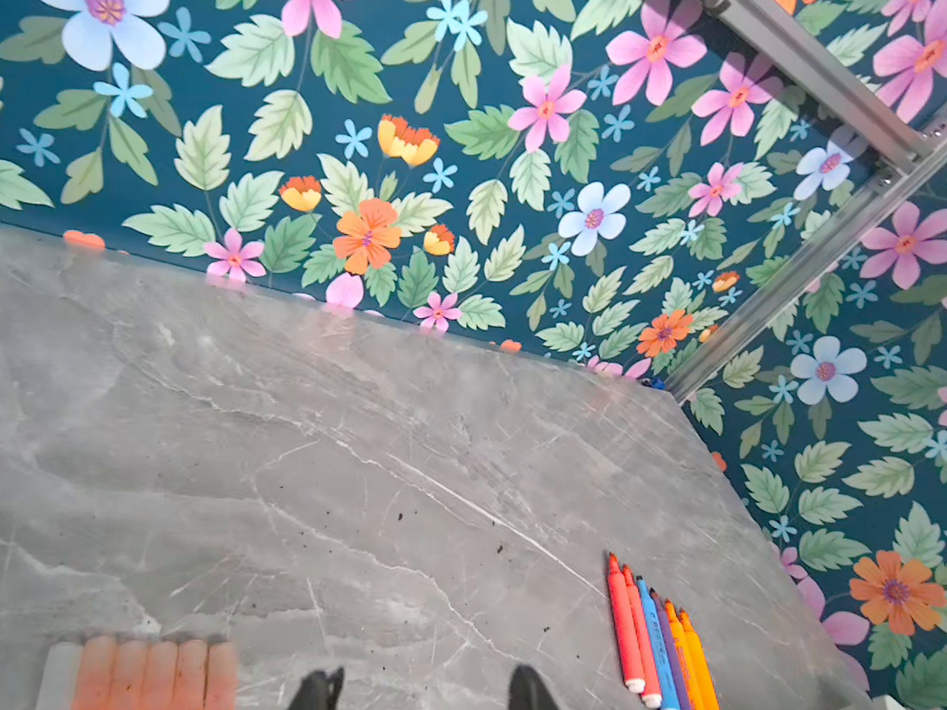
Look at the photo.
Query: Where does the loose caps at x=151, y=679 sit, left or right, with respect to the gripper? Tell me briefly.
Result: Relative to my fingers, the loose caps at x=151, y=679 is on my left.
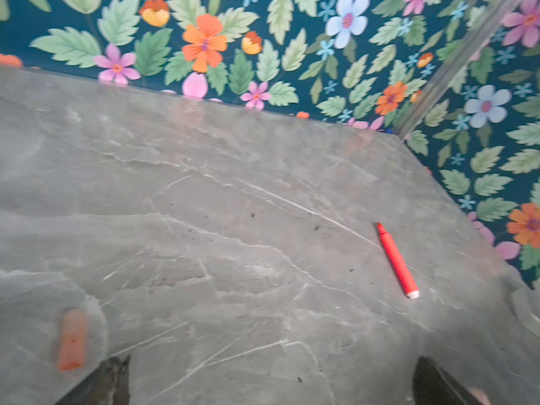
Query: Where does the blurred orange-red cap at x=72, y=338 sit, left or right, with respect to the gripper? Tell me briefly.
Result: Relative to my fingers, the blurred orange-red cap at x=72, y=338 is on my left.
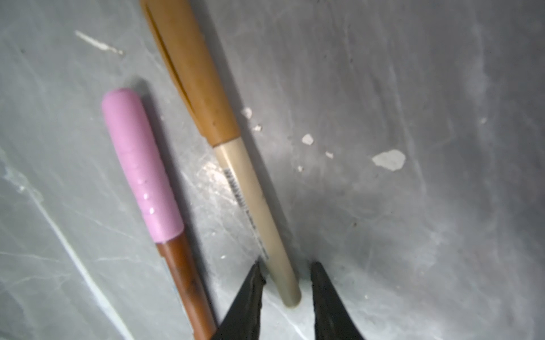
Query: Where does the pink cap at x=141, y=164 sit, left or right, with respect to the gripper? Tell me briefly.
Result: Relative to my fingers, the pink cap at x=141, y=164 is on my left.
